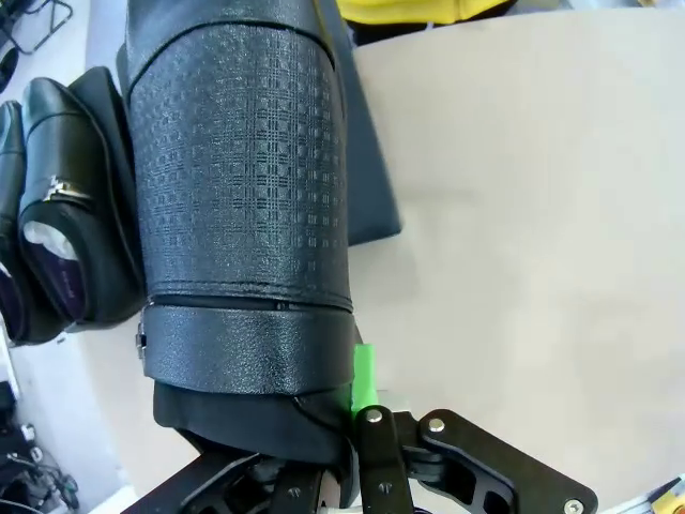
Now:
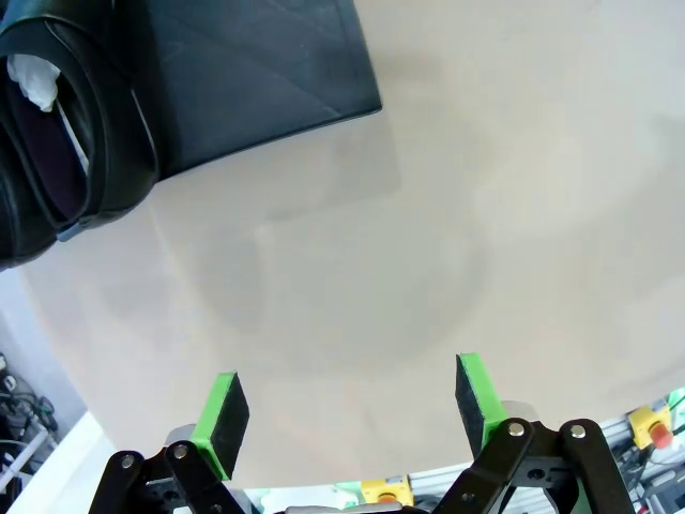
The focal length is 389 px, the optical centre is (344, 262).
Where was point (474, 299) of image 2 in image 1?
[487, 393]
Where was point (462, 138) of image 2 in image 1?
[472, 254]
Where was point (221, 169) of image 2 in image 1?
hidden
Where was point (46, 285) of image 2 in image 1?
[106, 359]
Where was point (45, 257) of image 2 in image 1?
[109, 335]
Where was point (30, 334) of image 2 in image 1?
[64, 414]
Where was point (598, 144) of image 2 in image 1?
[592, 248]
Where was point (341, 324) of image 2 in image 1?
hidden
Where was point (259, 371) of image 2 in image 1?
hidden
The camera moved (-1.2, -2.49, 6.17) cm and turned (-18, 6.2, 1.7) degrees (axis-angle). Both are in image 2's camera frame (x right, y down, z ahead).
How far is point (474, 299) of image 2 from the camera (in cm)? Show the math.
Same point in image 1: (487, 393)
Lens distortion: too large to triangulate
Depth by eye ≈ 33.5 cm
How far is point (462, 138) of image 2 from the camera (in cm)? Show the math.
Same point in image 1: (472, 254)
Lens distortion: too large to triangulate
Depth by eye ≈ 28.9 cm
